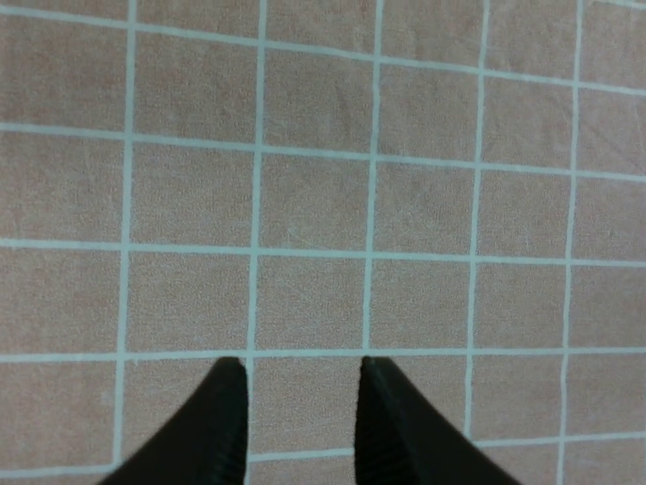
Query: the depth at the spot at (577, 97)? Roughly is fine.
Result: Roughly 29 centimetres from the viewpoint.
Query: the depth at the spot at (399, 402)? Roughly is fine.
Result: Roughly 10 centimetres from the viewpoint.
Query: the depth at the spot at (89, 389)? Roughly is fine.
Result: Roughly 22 centimetres from the viewpoint.
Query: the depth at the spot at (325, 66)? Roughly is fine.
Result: Roughly 25 centimetres from the viewpoint.
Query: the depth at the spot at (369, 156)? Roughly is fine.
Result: Roughly 25 centimetres from the viewpoint.
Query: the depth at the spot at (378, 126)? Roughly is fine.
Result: Roughly 26 centimetres from the viewpoint.
